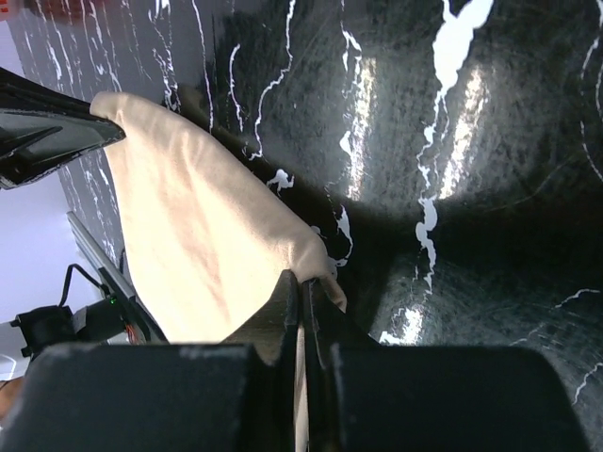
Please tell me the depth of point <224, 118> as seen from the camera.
0.198 m.
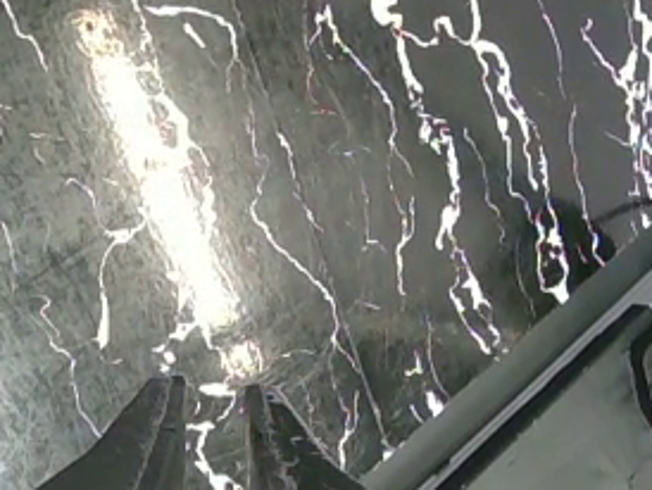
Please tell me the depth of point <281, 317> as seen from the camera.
0.368 m.
